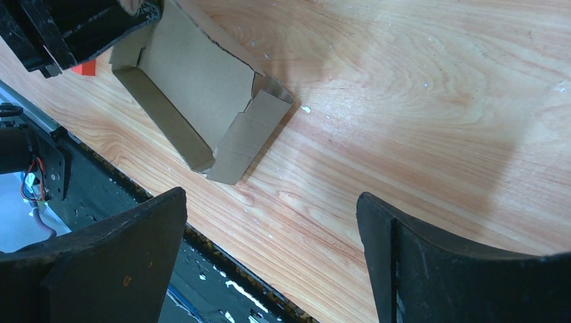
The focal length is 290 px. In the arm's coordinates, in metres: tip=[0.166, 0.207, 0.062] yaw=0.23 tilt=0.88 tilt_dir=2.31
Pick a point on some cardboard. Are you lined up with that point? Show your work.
Cardboard: at (191, 75)
Spot straight below the gripper: (312, 177)
Gap right in the picture ≈ -0.106 m
Gap up in the picture ≈ 0.074 m
Picture right, in the arm's axes = (cos(yaw), sin(yaw)) = (cos(0.23), sin(0.23)) = (0.974, 0.228)
Picture up, in the arm's axes = (-sin(yaw), cos(yaw)) = (-0.228, 0.974)
Move = gap right · picture right + gap up · picture up = -0.106 · (0.974, 0.228) + 0.074 · (-0.228, 0.974) = (-0.120, 0.048) m
New position = tip + move = (0.166, 0.207) + (-0.120, 0.048) = (0.046, 0.255) m
Length of the move = √((-0.120)² + 0.048²) = 0.129 m
Lined up (within 0.02 m)? 0.129 ≥ 0.02, so no
